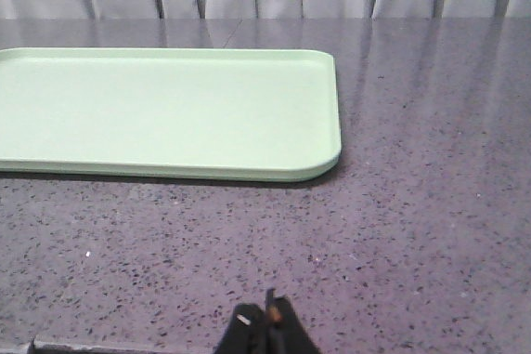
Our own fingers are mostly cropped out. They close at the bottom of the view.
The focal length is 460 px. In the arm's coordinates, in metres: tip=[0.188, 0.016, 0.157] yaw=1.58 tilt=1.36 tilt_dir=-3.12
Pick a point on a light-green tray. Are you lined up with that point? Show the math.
Light-green tray: at (149, 111)
Going straight down, the gripper lands: below the image
Gap right in the image: about -0.094 m
Gap up in the image: about 0.285 m
Image right, in the arm's axes = (cos(yaw), sin(yaw)) = (cos(1.58), sin(1.58)) = (-0.009, 1.000)
Image up, in the arm's axes = (-sin(yaw), cos(yaw)) = (-1.000, -0.009)
Move = gap right * image right + gap up * image up = -0.094 * (-0.009, 1.000) + 0.285 * (-1.000, -0.009) = (-0.284, -0.097) m
Goal = tip + move = (0.188, 0.016) + (-0.284, -0.097) = (-0.096, -0.081) m
Distance to move = sqrt((-0.284)^2 + (-0.097)^2) = 0.300 m
Lined up (within 0.02 m)? 0.300 >= 0.02, so no
